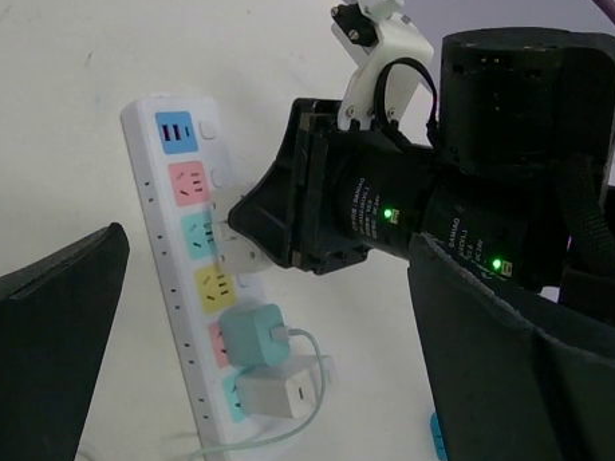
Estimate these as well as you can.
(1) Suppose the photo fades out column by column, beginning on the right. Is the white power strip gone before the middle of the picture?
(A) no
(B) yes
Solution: (A)
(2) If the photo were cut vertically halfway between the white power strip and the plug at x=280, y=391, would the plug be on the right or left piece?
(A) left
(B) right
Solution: (B)
